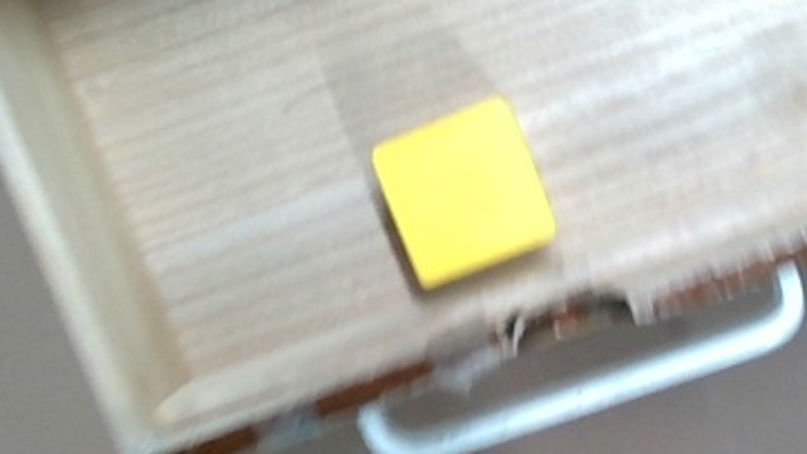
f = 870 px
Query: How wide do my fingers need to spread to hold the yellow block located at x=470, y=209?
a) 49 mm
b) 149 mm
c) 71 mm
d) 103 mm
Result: a)
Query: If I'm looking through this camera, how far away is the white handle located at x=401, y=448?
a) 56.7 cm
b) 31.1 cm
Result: b)
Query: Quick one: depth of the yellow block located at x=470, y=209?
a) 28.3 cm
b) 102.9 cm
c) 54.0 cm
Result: a)
